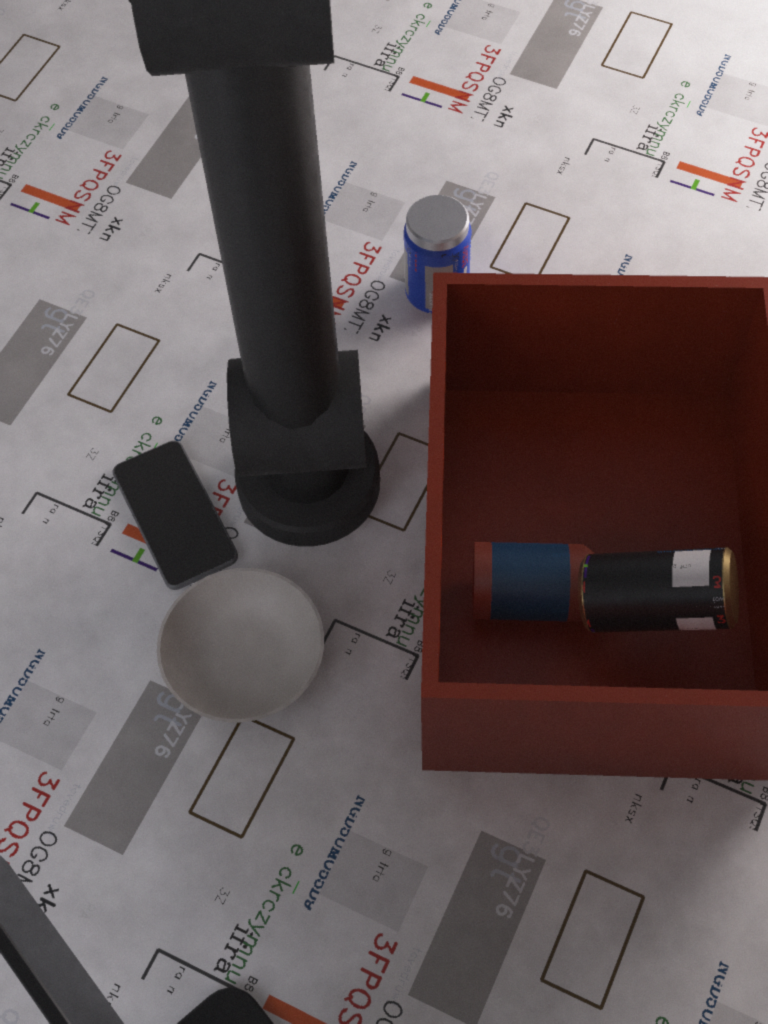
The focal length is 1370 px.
Prompt: Tell me the distance from the camera to the can at 659,590.
Response: ~3.6 feet

Prompt: Tell me the distance from the camera to the phone at 175,515.
Response: ~4.2 feet

Prompt: Tell me the distance from the camera to the bowl at 240,645.
Response: ~4.0 feet

Prompt: Tell me the distance from the camera to the jar at 434,245.
Response: ~4.3 feet

